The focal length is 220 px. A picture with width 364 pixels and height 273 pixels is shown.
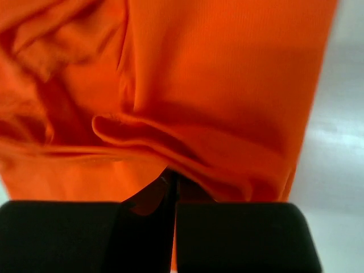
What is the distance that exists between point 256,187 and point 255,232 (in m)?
0.098

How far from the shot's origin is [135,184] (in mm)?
149

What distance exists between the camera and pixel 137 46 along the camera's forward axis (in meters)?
0.108

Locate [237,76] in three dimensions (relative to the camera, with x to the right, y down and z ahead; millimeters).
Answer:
(24, -28, 108)

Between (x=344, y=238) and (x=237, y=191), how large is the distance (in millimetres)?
98

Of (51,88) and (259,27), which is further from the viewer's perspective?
(51,88)

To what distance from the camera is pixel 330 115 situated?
0.369ft

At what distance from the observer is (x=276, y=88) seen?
0.108 metres

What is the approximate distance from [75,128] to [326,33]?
144mm

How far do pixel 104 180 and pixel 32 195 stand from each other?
0.084 meters

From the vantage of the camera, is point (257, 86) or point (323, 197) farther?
point (323, 197)

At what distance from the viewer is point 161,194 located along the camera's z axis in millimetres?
88

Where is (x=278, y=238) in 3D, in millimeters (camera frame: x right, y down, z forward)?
(13, 14, 31)

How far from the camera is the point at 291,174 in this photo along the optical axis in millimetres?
129

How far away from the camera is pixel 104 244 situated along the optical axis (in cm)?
3.1

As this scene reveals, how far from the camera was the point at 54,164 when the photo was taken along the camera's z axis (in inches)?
6.41

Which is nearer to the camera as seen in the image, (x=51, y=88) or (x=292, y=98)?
(x=292, y=98)
